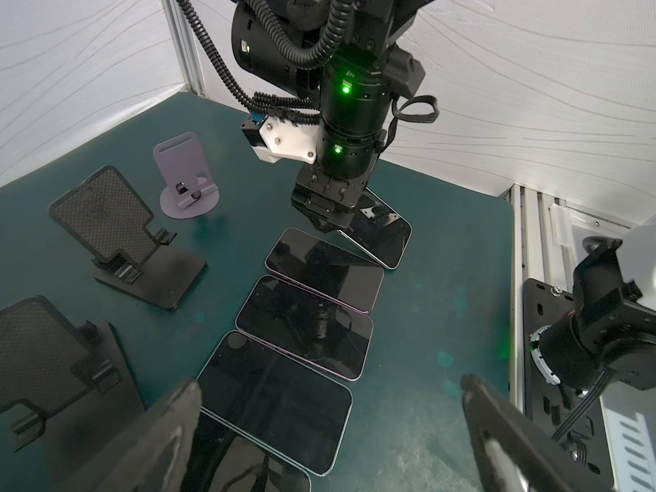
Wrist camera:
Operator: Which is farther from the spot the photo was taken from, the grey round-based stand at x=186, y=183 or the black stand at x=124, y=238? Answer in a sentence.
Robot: Between the grey round-based stand at x=186, y=183 and the black stand at x=124, y=238, the greater distance from the camera belongs to the grey round-based stand.
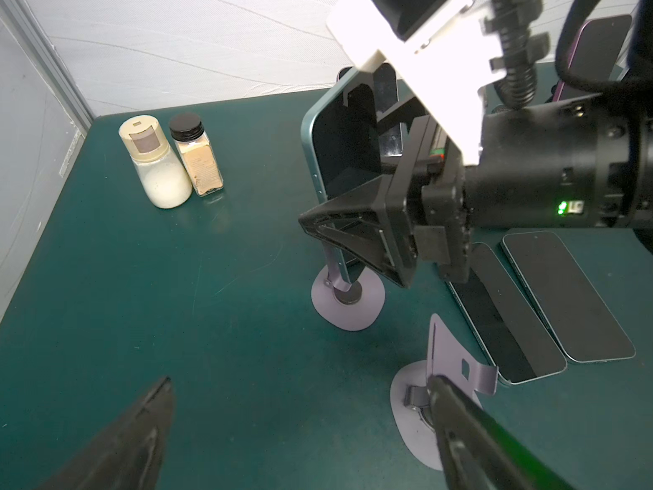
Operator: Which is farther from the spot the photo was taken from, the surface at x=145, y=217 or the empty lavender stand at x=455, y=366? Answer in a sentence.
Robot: Between the surface at x=145, y=217 and the empty lavender stand at x=455, y=366, the greater distance from the camera belongs to the surface at x=145, y=217.
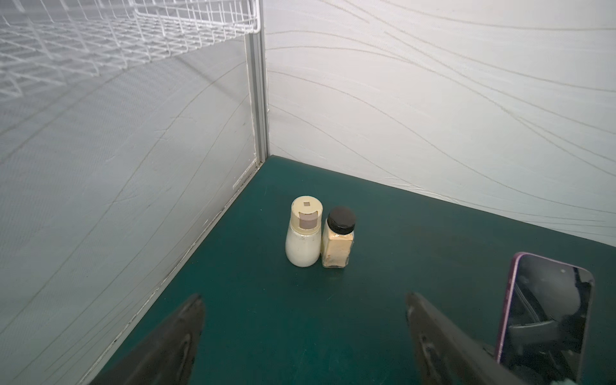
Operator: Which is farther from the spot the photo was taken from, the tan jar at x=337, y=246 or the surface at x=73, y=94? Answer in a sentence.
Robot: Between the tan jar at x=337, y=246 and the surface at x=73, y=94, the greater distance from the camera belongs to the tan jar at x=337, y=246.
